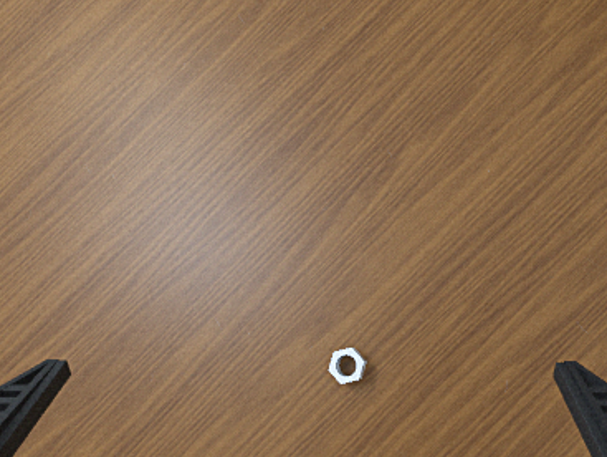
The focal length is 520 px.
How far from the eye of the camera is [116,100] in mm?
417

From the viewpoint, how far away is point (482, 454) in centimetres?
28.4

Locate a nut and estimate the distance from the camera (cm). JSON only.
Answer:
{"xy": [336, 361], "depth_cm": 31.1}

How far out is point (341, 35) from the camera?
0.376 metres

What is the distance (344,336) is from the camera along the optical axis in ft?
1.060

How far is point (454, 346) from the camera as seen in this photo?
11.91 inches

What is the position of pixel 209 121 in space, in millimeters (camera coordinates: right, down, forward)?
(-66, -76, 389)

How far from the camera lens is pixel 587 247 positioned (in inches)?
11.56

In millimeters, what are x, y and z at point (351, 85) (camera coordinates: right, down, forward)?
(34, -99, 364)

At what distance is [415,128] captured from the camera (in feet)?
1.125

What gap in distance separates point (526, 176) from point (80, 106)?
0.332 metres

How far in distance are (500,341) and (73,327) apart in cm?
28.6

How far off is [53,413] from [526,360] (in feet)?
1.014

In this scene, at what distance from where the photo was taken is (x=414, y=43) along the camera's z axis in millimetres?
358
